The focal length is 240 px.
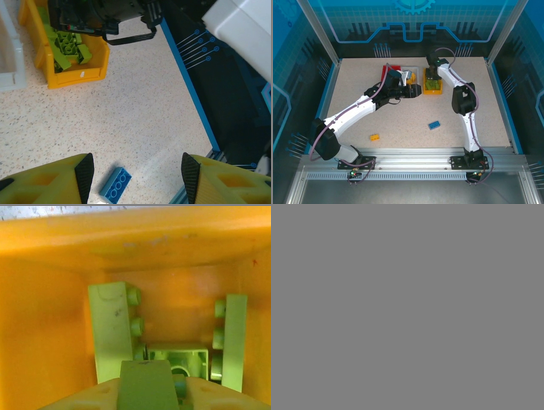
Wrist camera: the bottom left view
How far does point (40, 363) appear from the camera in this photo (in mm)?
98

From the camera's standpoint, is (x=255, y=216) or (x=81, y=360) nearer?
(x=255, y=216)

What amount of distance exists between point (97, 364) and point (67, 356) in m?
0.016

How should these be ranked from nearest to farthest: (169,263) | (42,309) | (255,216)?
1. (255,216)
2. (42,309)
3. (169,263)

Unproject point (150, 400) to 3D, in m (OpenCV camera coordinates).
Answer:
(0.005, 0.027, 0.069)

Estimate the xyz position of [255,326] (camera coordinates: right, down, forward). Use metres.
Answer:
(0.061, 0.010, 0.116)

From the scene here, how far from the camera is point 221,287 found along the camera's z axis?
0.450 ft

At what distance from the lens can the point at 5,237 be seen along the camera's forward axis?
0.074m

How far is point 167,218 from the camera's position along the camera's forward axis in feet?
0.225

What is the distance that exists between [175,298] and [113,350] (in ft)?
0.165

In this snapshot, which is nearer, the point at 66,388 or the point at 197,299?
the point at 66,388

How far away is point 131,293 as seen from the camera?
12.0cm

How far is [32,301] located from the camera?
0.095 metres

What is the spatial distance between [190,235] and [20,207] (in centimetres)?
13.4

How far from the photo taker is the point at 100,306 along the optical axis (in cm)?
11.7

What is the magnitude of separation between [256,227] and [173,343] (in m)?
0.084

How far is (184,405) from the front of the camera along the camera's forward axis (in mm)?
68

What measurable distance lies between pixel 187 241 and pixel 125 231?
0.069ft

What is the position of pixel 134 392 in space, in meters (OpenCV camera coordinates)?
(0.000, 0.026, 0.074)

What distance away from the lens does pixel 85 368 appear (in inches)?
5.60

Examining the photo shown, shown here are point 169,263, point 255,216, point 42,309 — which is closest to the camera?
point 255,216

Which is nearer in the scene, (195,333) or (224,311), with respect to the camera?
(224,311)

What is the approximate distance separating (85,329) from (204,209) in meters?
0.102
